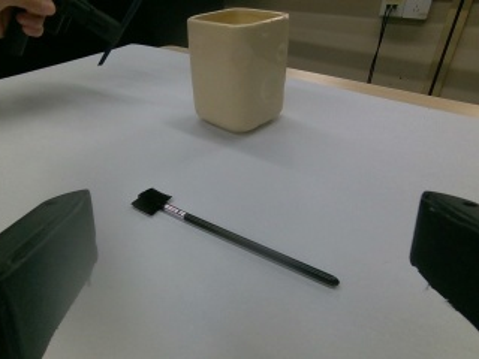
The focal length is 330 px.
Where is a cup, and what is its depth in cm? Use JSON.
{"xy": [237, 36], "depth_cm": 28.9}
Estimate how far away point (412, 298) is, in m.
0.19
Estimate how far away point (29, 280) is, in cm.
6.0
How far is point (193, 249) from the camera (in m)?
0.22
